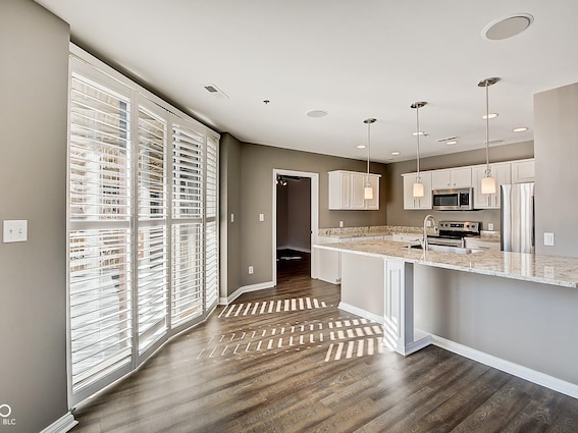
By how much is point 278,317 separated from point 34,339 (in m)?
2.54

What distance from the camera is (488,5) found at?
1.60 metres

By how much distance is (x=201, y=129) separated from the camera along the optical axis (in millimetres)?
3598

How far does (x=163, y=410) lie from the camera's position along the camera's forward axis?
204cm

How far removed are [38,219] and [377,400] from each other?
8.11 ft

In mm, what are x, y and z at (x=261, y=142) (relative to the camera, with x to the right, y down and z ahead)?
(-456, -1244, 4955)

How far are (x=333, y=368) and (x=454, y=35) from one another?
2.66 metres

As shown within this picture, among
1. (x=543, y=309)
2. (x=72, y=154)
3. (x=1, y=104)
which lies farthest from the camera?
(x=543, y=309)

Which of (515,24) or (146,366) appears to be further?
(146,366)

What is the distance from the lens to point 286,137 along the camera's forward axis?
4.61 m

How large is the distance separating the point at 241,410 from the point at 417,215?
5.65 meters

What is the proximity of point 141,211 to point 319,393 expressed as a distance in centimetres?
208

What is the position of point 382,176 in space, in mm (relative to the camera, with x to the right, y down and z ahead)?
(2232, -945, 6980)

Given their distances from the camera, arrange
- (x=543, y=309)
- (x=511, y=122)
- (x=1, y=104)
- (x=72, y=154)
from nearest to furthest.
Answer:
(x=1, y=104) < (x=72, y=154) < (x=543, y=309) < (x=511, y=122)

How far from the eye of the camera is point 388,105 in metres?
3.23

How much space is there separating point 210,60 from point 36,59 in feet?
3.43

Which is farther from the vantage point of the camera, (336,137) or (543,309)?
(336,137)

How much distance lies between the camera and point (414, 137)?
4595 millimetres

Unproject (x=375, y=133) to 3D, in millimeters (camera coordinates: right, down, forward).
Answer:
(1311, -1247, 4440)

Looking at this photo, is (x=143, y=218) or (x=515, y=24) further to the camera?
(x=143, y=218)

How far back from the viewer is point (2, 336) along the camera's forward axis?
1.55 m

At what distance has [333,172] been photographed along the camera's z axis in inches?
235

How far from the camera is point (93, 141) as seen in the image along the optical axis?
6.91ft
